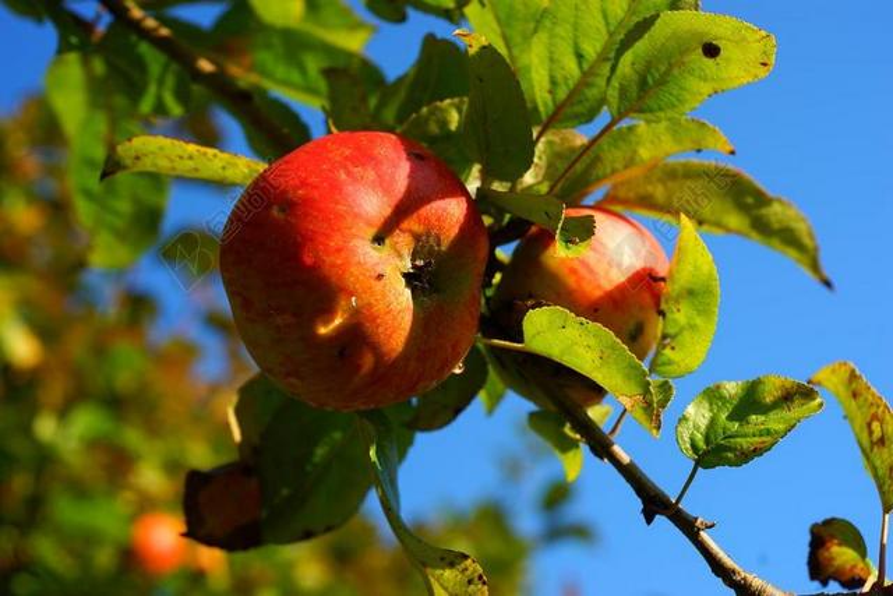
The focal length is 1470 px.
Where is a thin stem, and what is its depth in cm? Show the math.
Location: (585, 152)
Endpoints: (546, 193), (621, 115)
Size in the image = √((621 − 546)² + (193 − 115)²) = 108 px
Real size ≈ 2.9 cm
Depth = focal length × real size ÷ size in the image = 1470 × 2.9 ÷ 108 = 39.5 cm
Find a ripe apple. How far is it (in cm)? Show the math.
Location: (355, 271)
Endpoints: (349, 408), (363, 131)
Size in the image = √((363 − 349)² + (408 − 131)²) = 277 px
Real size ≈ 6.5 cm
Depth = focal length × real size ÷ size in the image = 1470 × 6.5 ÷ 277 = 34.5 cm
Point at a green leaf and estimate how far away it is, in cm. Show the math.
Location: (722, 208)
Endpoints: (613, 186), (814, 239)
Size in the image = √((814 − 613)² + (239 − 186)²) = 208 px
Real size ≈ 6.1 cm
Depth = focal length × real size ÷ size in the image = 1470 × 6.1 ÷ 208 = 43.1 cm
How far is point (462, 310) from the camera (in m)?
0.355
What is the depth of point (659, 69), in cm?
37.5
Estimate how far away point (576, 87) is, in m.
0.390
